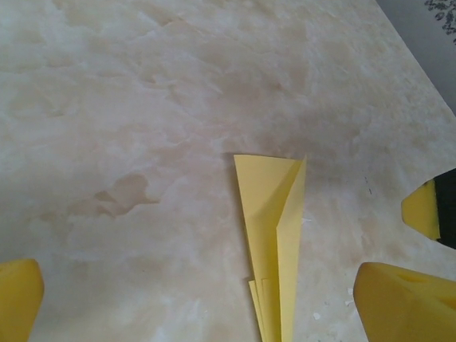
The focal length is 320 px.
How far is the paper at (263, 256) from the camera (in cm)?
26.1
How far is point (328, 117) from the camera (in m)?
0.369
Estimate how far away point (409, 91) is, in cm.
49.5
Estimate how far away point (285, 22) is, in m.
0.418
